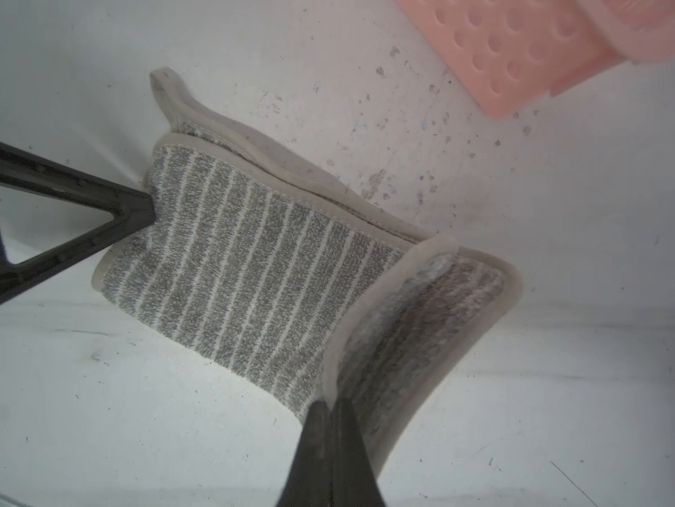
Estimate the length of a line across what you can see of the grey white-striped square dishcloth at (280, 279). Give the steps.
True size ≈ 12.6 cm
Endpoints: (229, 369), (336, 183)
Size in the image = √((336 − 229)² + (369 − 183)²) = 215 px
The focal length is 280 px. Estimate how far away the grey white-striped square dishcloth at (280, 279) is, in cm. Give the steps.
Distance from the camera = focal length × true size / size in the image = 280 × 12.6 / 215 = 16.4 cm
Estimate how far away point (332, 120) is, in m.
0.171
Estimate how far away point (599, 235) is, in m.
0.174
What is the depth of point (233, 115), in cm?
17.1
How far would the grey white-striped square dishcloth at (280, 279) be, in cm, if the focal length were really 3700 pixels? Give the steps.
Distance from the camera = focal length × true size / size in the image = 3700 × 12.6 / 215 = 216.8 cm
